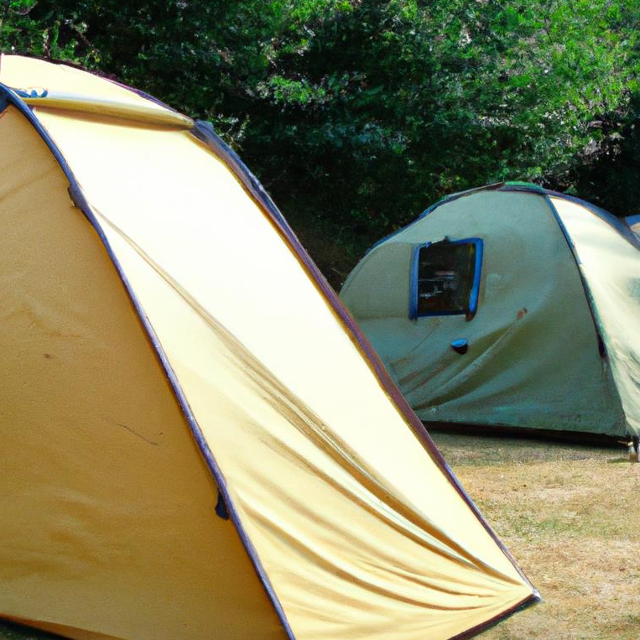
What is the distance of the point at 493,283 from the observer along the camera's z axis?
744 centimetres

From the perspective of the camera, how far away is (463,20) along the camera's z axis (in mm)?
12813

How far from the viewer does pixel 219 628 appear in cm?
295

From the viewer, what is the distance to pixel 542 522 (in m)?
5.07

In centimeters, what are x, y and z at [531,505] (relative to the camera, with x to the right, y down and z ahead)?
(116, 102, 538)

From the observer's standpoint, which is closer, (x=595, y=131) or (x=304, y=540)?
(x=304, y=540)

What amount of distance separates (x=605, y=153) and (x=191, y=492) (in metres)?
13.2

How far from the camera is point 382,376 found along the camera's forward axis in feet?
13.0

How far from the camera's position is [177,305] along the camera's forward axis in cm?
332

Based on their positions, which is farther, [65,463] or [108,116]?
[108,116]

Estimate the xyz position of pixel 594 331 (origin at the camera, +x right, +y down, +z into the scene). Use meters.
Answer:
(1.93, 0.08, 6.95)

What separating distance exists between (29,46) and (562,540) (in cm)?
759

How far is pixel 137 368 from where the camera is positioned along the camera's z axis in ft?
10.3

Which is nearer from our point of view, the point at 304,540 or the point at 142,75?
the point at 304,540

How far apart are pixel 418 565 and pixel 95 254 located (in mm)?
1560

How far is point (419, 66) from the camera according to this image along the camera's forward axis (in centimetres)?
1258

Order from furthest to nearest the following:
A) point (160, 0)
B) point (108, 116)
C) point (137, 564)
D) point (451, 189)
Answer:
point (451, 189) > point (160, 0) > point (108, 116) > point (137, 564)

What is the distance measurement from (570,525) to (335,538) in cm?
220

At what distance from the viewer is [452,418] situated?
23.9ft

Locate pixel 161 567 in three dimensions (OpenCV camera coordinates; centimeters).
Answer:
(-50, 78, 303)

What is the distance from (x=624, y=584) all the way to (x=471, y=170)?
32.1 feet

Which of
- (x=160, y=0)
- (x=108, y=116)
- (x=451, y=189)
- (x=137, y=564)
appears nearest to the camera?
(x=137, y=564)

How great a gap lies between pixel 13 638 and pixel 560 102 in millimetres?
11468
